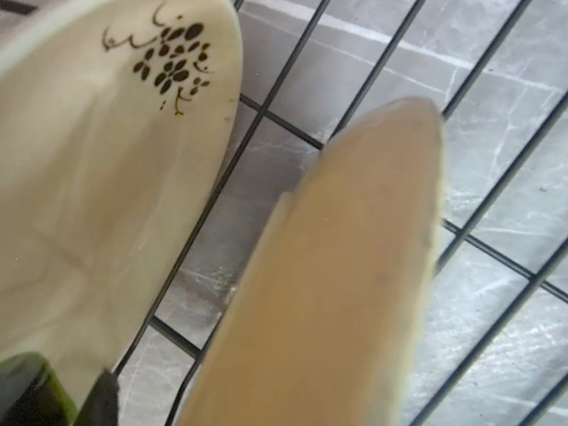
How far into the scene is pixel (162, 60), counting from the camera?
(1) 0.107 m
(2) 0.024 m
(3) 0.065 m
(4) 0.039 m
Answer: (1) 0.107 m
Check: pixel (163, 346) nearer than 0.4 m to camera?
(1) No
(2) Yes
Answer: (2) Yes
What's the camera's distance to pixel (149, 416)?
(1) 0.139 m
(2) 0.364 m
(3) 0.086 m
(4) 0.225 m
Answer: (4) 0.225 m
